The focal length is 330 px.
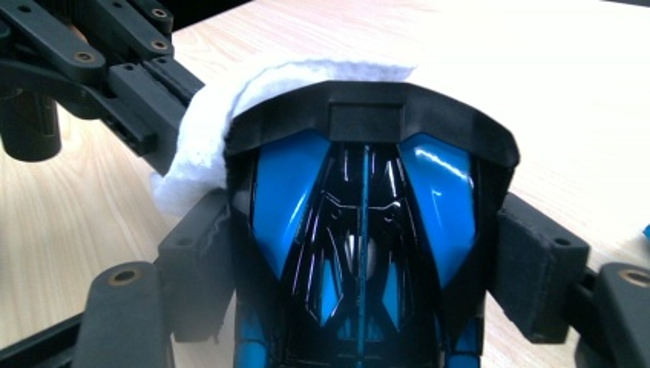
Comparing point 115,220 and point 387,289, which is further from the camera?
point 115,220

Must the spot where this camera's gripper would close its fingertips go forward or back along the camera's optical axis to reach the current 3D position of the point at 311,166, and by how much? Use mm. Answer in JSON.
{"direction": "back", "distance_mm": 39}

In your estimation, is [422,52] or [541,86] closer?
[541,86]

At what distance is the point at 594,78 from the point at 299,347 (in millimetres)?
324

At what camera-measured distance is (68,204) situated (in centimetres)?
26.0

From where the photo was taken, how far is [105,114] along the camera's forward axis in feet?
0.33

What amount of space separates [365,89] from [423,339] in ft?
0.18

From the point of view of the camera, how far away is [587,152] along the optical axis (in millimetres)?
218

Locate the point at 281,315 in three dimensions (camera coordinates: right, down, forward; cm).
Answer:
(-1.0, 2.9, 7.4)

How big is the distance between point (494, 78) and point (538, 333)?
27.7 centimetres

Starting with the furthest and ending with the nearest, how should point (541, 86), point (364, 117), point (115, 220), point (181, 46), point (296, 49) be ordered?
point (181, 46)
point (296, 49)
point (541, 86)
point (115, 220)
point (364, 117)

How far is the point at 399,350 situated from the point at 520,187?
0.17 meters

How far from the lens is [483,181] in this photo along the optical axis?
7.2cm

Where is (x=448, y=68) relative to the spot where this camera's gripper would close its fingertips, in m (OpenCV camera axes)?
(0.109, -0.116, 0.203)

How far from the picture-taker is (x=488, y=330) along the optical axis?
15.4cm

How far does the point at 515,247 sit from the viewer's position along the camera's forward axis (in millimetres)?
71

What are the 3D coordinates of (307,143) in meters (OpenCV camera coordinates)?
(-0.004, -0.009, 0.074)

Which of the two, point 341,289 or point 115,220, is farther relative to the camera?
point 115,220

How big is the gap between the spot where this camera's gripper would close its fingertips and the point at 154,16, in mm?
103

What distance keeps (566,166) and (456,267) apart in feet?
0.63

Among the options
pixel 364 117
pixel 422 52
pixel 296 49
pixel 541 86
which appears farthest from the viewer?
pixel 296 49

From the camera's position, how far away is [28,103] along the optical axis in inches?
5.94

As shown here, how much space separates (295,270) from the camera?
0.07m

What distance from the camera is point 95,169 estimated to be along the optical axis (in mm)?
287

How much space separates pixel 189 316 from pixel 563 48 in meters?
0.38

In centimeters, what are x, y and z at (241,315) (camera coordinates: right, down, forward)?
(-1.9, 3.0, 7.6)

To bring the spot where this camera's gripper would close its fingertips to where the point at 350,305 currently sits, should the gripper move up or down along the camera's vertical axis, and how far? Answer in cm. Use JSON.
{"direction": "down", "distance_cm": 2.1}
